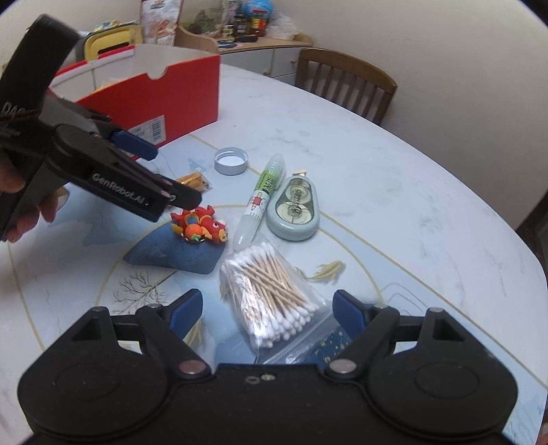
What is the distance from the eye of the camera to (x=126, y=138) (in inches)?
8.32

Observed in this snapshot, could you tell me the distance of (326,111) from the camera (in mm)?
444

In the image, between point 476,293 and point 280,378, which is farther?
point 476,293

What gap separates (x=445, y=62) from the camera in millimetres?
644

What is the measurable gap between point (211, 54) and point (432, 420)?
1.330ft

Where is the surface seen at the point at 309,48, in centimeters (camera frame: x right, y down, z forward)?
(18.0, -82.0, 89.5)

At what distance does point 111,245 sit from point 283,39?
1.127 m

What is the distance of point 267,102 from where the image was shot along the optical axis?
43.1cm

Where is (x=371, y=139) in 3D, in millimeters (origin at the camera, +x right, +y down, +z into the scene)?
(180, -164, 397)

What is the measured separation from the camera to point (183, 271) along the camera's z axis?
0.667 ft

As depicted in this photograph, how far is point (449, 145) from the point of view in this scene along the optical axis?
0.846 metres

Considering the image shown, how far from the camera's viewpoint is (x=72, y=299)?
0.550 feet

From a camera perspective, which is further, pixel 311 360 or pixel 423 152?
pixel 423 152

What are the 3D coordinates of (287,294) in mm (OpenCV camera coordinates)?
(14, 44, 184)

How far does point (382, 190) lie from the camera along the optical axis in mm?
310

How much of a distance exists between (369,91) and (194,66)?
0.913 metres

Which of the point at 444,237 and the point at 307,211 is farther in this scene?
the point at 444,237

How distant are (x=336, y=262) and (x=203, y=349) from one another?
139mm

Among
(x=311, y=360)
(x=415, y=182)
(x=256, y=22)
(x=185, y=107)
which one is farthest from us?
(x=256, y=22)

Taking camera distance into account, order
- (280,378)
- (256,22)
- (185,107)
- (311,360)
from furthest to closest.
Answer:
1. (256,22)
2. (185,107)
3. (311,360)
4. (280,378)

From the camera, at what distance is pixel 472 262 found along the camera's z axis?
0.255 meters

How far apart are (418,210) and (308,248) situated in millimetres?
181

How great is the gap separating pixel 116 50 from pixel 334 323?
1.923 feet
